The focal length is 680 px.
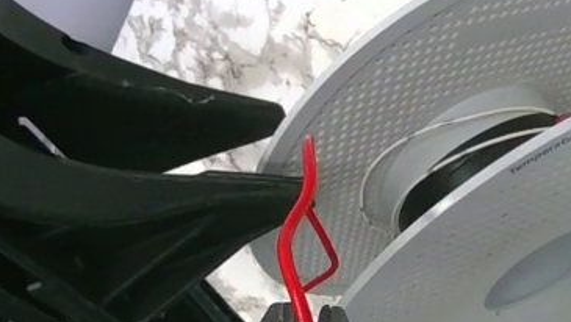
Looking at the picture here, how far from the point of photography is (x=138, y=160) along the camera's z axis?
0.826 feet

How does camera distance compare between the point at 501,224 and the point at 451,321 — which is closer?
the point at 501,224

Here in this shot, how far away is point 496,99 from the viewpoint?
0.755 feet

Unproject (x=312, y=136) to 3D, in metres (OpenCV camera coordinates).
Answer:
(0.009, -0.007, 0.219)

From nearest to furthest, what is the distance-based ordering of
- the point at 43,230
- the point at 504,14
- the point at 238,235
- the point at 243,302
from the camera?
1. the point at 43,230
2. the point at 504,14
3. the point at 238,235
4. the point at 243,302

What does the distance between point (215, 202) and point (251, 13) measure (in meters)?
0.388

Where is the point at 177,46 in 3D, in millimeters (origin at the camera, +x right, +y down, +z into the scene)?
(-96, -103, 641)

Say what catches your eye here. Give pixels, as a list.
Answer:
- cable (294, 219)
- spool (548, 263)

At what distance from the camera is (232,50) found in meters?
0.585

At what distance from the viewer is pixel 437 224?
7.30 inches

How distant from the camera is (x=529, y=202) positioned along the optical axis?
0.193 meters

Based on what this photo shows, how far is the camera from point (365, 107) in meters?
0.217

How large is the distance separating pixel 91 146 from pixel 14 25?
0.051 m

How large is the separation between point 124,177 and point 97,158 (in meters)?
0.053

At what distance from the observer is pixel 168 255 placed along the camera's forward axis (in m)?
0.222

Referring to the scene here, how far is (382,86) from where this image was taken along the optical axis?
0.701ft

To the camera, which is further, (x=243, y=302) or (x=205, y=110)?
(x=243, y=302)

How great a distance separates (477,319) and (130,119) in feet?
0.475
